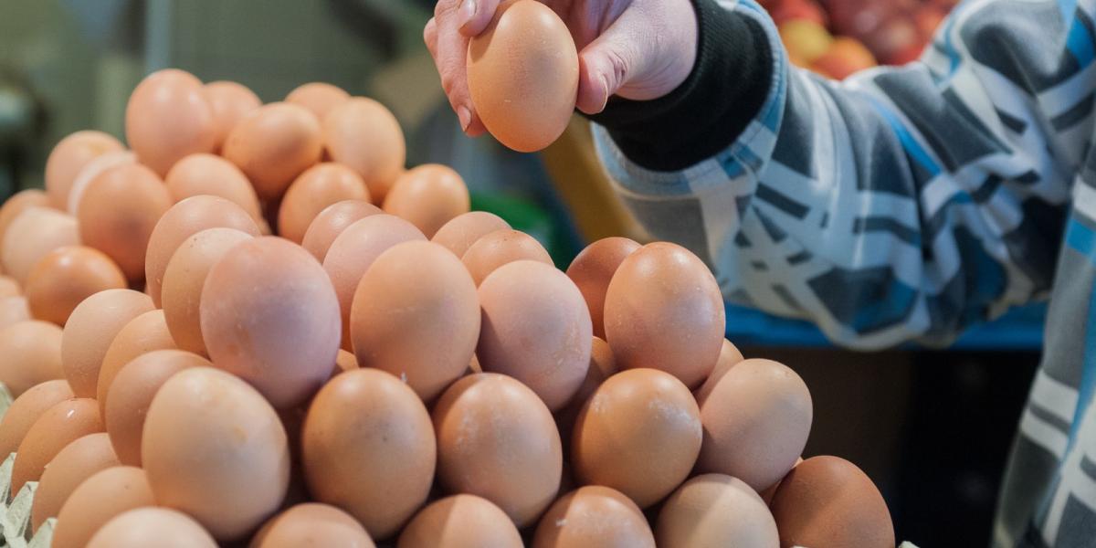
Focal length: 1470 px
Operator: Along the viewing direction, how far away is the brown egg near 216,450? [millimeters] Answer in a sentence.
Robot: The camera sees the brown egg near 216,450 at a depth of 442 millimeters.
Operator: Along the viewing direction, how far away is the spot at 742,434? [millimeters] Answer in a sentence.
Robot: The camera sees the spot at 742,434 at a depth of 518 millimeters.
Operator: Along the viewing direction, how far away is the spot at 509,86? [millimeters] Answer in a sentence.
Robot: The camera sees the spot at 509,86 at a depth of 563 millimeters.
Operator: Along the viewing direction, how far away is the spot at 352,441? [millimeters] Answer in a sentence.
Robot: The camera sees the spot at 352,441 at a depth of 458 millimeters.
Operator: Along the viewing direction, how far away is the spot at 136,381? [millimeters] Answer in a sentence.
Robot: The camera sees the spot at 136,381 at a depth of 480 millimeters.
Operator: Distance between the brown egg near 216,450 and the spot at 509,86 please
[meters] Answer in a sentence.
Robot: The Euclidean distance from the brown egg near 216,450 to the spot at 509,86 measures 0.194 meters.
